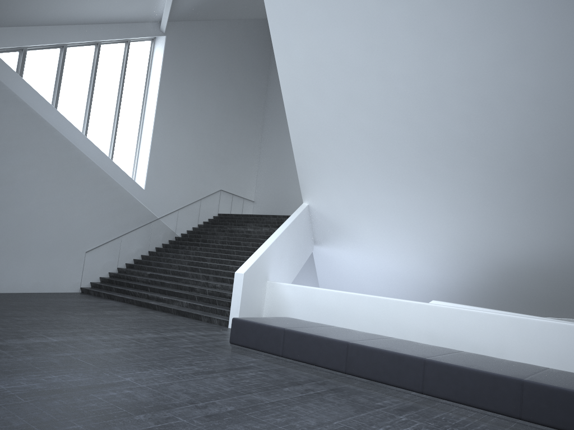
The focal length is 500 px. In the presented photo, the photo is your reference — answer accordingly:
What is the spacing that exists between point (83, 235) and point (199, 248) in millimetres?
3976

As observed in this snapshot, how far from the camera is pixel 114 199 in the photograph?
16.7 m

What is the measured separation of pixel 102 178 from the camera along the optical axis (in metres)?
16.1

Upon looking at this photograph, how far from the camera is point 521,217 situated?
36.7 feet

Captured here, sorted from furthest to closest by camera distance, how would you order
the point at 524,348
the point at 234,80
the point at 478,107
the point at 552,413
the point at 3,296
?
the point at 234,80 > the point at 3,296 > the point at 478,107 > the point at 524,348 > the point at 552,413

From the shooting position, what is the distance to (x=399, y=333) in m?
10.5

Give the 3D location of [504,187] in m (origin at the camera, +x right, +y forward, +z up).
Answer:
(4.77, 10.92, 0.61)

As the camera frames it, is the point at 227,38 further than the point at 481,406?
Yes

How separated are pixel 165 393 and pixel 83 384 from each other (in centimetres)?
90

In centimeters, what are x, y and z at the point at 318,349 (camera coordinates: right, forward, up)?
(46, 728, -197)

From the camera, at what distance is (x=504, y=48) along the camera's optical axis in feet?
28.8

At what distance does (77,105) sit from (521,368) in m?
14.5

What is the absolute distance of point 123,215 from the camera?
17129 millimetres

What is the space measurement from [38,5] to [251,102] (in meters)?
13.1

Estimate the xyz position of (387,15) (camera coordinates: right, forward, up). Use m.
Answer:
(2.00, 9.87, 3.97)

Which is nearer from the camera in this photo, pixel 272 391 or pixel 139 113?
pixel 272 391

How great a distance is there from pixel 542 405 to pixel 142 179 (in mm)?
15433

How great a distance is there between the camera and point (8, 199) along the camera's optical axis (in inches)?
516

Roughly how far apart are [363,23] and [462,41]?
7.12 ft

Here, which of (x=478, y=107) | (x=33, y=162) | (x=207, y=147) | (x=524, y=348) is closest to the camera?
(x=524, y=348)

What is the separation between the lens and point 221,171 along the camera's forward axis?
2278cm

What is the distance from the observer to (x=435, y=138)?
1126 cm

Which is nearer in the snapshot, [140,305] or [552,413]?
[552,413]
